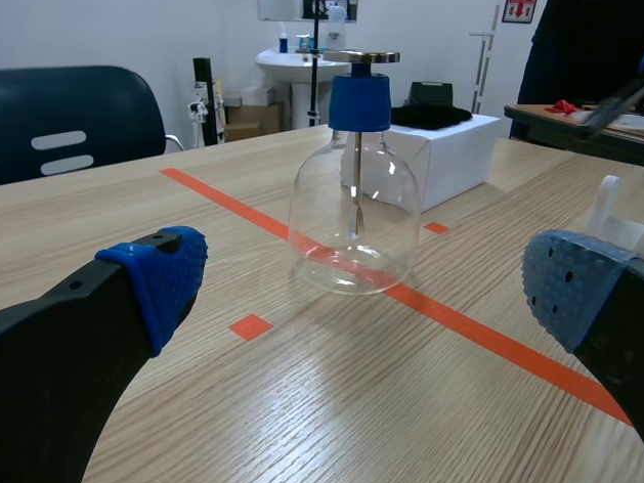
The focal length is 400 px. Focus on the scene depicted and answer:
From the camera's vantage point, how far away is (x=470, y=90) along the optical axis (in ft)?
7.881

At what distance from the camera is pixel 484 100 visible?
2357 mm

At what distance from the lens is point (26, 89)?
689mm

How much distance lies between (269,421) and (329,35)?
281.1 cm

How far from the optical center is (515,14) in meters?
2.114

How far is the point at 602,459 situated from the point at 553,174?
44.5 cm

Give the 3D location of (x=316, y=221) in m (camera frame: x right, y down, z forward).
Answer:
(-0.003, -0.012, 0.255)

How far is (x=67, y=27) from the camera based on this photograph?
73.17 inches

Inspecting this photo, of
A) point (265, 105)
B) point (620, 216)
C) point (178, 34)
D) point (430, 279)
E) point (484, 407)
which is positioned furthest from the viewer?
point (265, 105)

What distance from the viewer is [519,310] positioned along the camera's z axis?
27.0 centimetres

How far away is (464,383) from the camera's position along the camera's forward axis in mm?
213

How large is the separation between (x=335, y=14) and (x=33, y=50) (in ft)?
5.471

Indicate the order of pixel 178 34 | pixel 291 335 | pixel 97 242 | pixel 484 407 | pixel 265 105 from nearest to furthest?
pixel 484 407, pixel 291 335, pixel 97 242, pixel 178 34, pixel 265 105

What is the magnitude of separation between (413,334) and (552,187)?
0.353 metres

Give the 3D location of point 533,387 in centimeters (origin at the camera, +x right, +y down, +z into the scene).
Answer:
(11.3, 7.8, 21.1)

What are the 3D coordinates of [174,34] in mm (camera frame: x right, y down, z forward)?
(-833, -1172, 2287)

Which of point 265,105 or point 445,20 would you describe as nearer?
point 445,20

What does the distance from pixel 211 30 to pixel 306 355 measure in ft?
8.894

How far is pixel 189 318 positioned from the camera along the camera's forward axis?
0.256 meters

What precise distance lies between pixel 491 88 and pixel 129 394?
255.4 cm

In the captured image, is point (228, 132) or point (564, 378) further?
point (228, 132)

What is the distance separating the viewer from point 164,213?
394mm

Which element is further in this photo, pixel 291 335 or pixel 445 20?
pixel 445 20
